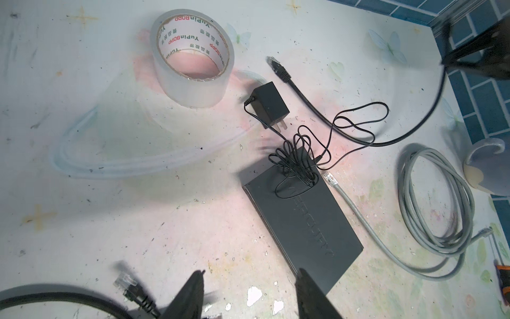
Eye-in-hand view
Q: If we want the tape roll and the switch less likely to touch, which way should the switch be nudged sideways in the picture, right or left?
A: Right.
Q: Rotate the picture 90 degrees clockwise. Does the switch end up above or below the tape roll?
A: Below.
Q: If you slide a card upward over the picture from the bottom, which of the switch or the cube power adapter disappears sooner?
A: The switch.
